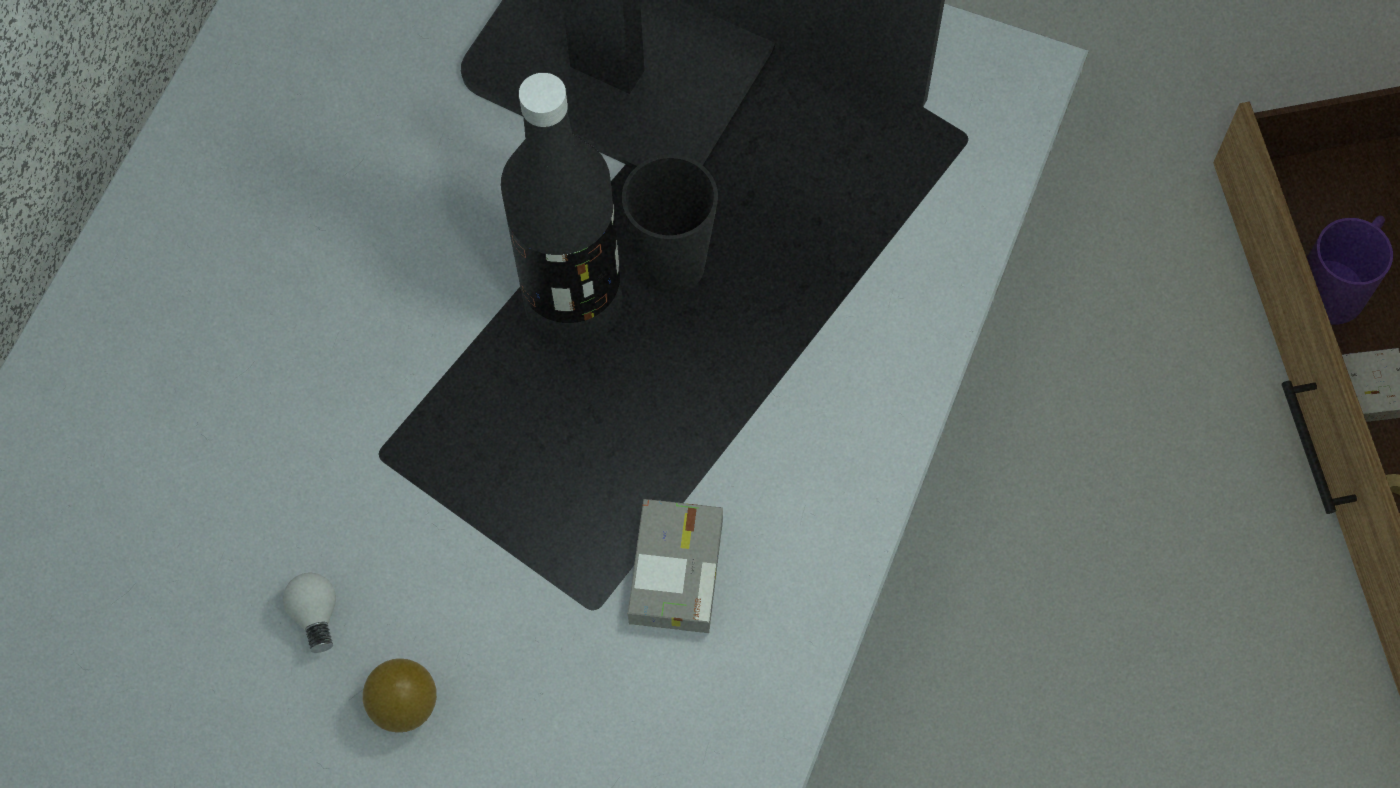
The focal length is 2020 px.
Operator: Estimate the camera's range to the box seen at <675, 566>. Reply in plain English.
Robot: The depth of the box seen at <675, 566> is 145 centimetres.
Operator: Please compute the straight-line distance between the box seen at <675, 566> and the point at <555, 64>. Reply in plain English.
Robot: From the box seen at <675, 566> to the point at <555, 64> it is 45 centimetres.
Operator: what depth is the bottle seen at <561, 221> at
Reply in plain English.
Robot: The bottle seen at <561, 221> appears at a camera distance of 138 centimetres.
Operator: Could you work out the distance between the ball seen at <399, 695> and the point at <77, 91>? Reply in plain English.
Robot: The ball seen at <399, 695> and the point at <77, 91> sit about 62 centimetres from each other.
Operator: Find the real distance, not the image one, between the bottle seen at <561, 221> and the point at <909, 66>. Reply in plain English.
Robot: Straight-line distance, the bottle seen at <561, 221> to the point at <909, 66>: 28 centimetres.
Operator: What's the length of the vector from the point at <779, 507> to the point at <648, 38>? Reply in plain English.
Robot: The point at <648, 38> lies at a distance from the point at <779, 507> of about 42 centimetres.
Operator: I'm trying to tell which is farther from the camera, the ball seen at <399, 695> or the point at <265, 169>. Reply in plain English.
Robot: Comparing the ball seen at <399, 695> with the point at <265, 169>, the object at greater depth is the point at <265, 169>.
